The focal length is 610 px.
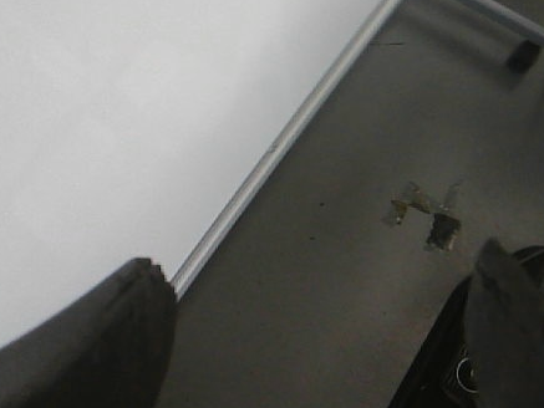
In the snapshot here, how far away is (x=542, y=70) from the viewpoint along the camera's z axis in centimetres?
117.4

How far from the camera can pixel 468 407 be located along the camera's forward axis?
0.872 m

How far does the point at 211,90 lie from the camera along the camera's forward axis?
16.65 inches

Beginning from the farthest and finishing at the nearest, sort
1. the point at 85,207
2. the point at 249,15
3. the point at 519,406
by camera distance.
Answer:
1. the point at 249,15
2. the point at 85,207
3. the point at 519,406

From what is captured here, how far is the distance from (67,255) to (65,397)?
1.072 feet

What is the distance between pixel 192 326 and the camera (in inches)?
43.25

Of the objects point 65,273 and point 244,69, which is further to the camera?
point 244,69

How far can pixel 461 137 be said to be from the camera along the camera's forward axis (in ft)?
3.775

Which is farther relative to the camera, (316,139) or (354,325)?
(316,139)

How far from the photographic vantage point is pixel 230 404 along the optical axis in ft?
3.461

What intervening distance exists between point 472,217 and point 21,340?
1094 mm

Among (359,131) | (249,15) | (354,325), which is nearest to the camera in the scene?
(249,15)

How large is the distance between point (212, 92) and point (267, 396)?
0.745m

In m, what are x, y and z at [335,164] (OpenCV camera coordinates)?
(0.121, -0.075, 1.158)

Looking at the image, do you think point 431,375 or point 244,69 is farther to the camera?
point 431,375

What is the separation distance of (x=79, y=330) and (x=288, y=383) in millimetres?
1007

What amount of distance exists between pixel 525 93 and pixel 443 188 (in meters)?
0.262

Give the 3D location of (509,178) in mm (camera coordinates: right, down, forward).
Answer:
(447, -47, 1119)

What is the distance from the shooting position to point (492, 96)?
116.8 cm

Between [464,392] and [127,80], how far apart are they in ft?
2.265

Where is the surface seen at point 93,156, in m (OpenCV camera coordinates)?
(-0.108, -0.030, 0.382)

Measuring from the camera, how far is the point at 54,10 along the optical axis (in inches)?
13.28

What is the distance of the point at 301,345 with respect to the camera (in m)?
1.070
